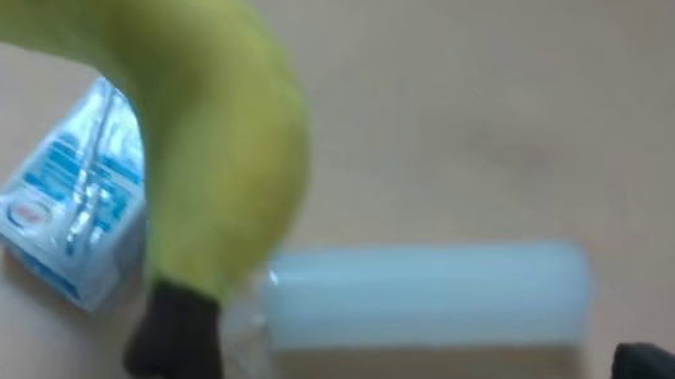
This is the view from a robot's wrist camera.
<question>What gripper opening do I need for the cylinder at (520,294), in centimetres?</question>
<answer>4.7 cm</answer>
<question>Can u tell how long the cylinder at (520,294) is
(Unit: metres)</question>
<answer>0.154 m</answer>
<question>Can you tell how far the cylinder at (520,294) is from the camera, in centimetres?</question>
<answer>35.6 cm</answer>
